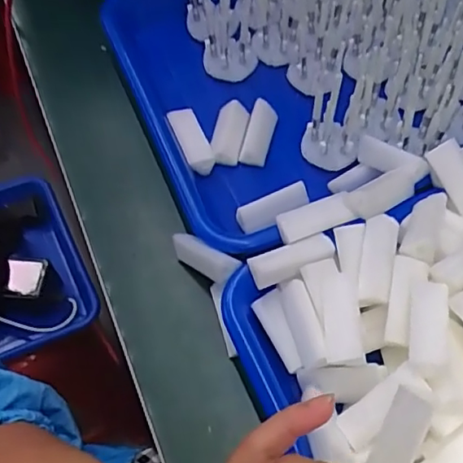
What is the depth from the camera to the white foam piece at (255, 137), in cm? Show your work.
Edges: (267, 102), (250, 166)
True size parallel to the image plane ≈ 4.5 cm
Size in pixels = sqrt((267 - 250)^2 + (166 - 102)^2) = 66 px
Focal length ≈ 550 px
Distance from the camera = focal length * true size / size in pixels = 550 * 4.5 / 66 = 37.5 cm
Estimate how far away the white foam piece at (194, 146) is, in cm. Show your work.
Edges: (176, 110), (208, 174)
True size parallel to the image plane ≈ 4.7 cm
Size in pixels = sqrt((208 - 176)^2 + (174 - 110)^2) = 72 px
Distance from the camera = focal length * true size / size in pixels = 550 * 4.7 / 72 = 35.9 cm
